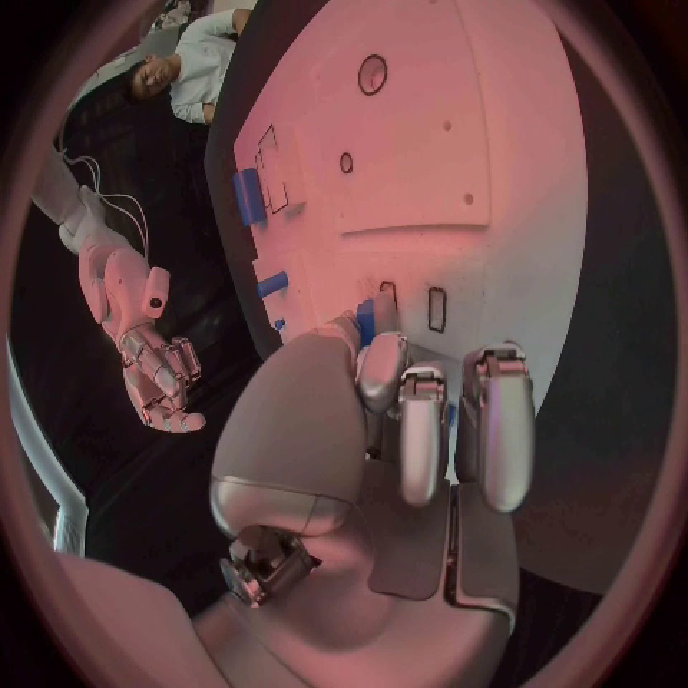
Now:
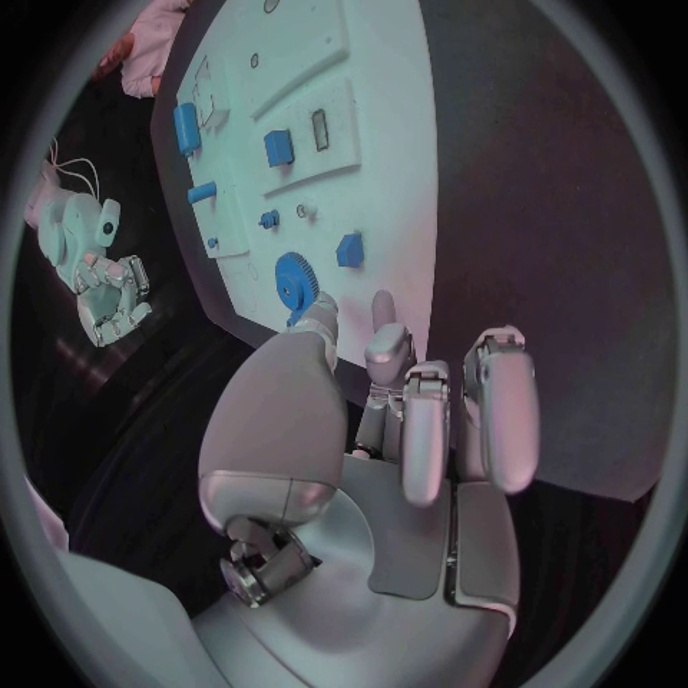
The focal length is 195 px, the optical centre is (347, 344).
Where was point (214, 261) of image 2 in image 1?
[275, 326]
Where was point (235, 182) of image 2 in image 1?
[311, 282]
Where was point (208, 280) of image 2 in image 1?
[265, 334]
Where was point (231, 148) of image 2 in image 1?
[307, 245]
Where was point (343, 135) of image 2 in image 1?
[463, 330]
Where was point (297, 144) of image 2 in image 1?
[404, 305]
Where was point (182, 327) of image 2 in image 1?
[230, 349]
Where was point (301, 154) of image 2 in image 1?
[407, 319]
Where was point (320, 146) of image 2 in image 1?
[433, 326]
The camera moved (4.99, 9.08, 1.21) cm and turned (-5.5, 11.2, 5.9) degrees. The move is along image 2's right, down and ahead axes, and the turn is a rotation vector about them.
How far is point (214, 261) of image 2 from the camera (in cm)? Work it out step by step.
Same point in image 1: (275, 326)
Lens distortion: too large to triangulate
Depth ≈ 33.1 cm
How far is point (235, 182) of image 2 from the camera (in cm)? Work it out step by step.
Same point in image 1: (311, 282)
Lens distortion: too large to triangulate
Depth ≈ 18.6 cm
